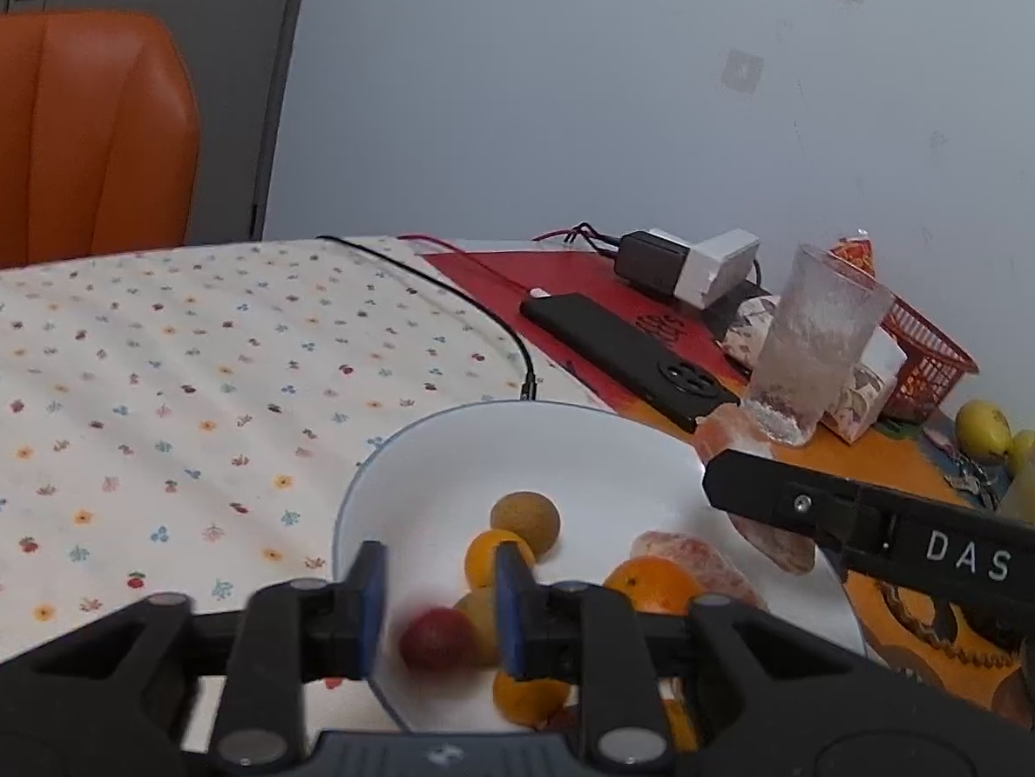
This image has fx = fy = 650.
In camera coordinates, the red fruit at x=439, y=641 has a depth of 187 millimeters.
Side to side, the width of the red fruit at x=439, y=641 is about 23 millimeters.
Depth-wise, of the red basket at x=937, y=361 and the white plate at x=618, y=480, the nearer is the white plate.
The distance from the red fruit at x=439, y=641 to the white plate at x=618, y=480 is 130 millimeters.
